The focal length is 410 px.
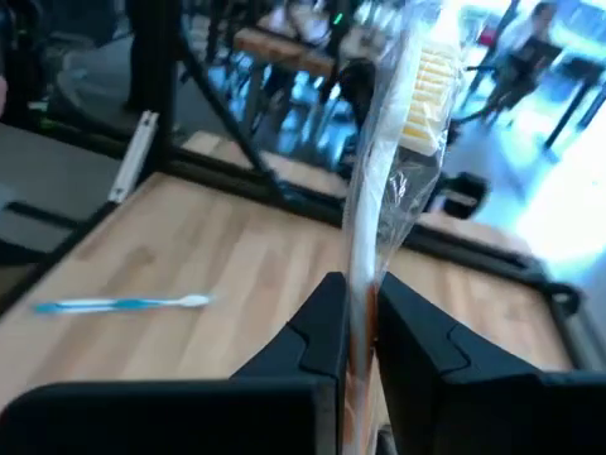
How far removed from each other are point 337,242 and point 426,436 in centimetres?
62.4

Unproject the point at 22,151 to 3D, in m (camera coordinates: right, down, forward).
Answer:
(-0.444, -0.121, 0.673)

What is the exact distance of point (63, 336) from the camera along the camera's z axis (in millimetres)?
444

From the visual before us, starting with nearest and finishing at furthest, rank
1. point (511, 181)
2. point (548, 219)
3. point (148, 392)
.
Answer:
point (148, 392) → point (548, 219) → point (511, 181)

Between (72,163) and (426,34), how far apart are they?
0.700m

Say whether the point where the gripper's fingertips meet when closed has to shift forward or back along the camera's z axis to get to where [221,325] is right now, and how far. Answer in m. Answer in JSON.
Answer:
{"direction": "forward", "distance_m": 0.396}

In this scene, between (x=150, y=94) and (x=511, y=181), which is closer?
(x=150, y=94)

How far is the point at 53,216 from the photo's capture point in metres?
0.579

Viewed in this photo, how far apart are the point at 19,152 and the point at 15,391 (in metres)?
0.426

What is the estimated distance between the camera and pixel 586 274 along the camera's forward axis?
233.8 cm

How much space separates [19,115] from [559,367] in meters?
0.950

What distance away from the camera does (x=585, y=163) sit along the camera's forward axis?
12.613 feet

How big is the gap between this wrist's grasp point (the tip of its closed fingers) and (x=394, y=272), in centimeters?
57.1

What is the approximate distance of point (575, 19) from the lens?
3.556 m

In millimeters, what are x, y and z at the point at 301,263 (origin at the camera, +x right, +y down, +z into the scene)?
(-2, 54, 627)

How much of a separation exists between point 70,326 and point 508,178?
329.7 centimetres

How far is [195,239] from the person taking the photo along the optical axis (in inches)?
24.10

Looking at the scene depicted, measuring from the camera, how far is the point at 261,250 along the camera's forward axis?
24.74 inches

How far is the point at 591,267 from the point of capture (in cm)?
241.3

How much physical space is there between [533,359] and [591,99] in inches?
169.13

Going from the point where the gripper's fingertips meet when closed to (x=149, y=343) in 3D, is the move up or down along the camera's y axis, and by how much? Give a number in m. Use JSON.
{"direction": "down", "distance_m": 0.109}

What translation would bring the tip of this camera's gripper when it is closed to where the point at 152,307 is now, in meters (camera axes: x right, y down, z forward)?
(-0.195, 0.077, 0.390)

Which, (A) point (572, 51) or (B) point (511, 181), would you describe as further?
(A) point (572, 51)

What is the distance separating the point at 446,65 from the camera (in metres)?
0.109

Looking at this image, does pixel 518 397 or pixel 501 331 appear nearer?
pixel 518 397

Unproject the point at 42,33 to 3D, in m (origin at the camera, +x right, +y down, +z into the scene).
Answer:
(-0.404, -0.301, 0.655)

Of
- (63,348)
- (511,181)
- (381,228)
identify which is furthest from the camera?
(511,181)
